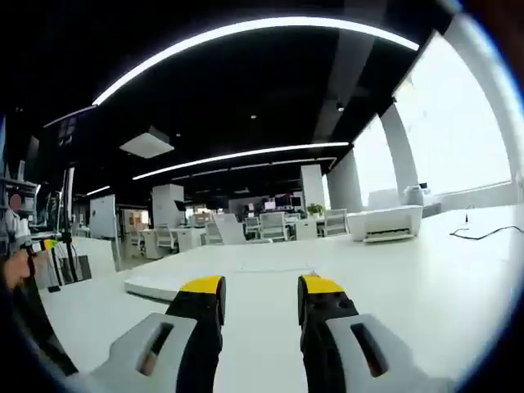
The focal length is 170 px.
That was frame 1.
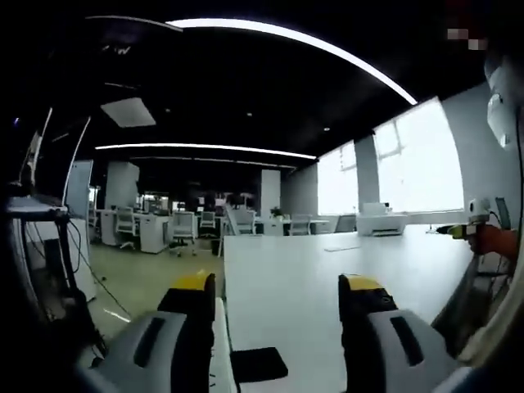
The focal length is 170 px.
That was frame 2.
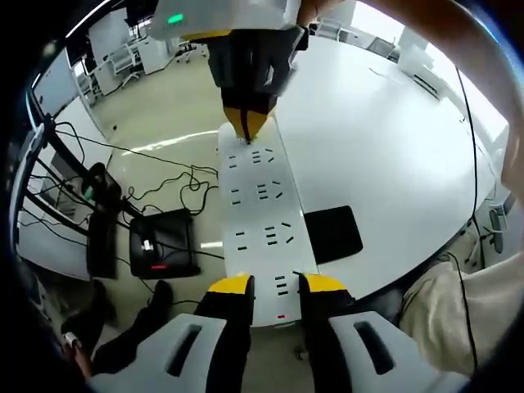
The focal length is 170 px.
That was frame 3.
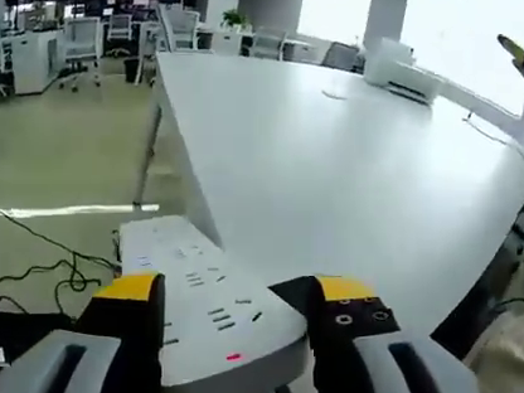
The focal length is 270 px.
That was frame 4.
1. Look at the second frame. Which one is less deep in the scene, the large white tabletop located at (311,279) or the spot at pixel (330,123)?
the large white tabletop located at (311,279)
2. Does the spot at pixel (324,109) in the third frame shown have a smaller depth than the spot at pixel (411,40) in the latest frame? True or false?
true
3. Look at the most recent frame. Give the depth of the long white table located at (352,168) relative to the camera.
36 cm
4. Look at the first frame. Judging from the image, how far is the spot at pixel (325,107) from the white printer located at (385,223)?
282 cm
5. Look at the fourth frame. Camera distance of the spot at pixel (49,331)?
58 cm
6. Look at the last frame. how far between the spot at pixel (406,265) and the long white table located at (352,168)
17 cm
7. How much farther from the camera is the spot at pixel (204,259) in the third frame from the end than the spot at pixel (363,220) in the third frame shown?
281 cm
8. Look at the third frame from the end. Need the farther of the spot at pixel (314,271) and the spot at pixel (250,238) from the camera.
the spot at pixel (250,238)
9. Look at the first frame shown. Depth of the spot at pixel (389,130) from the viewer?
234 cm
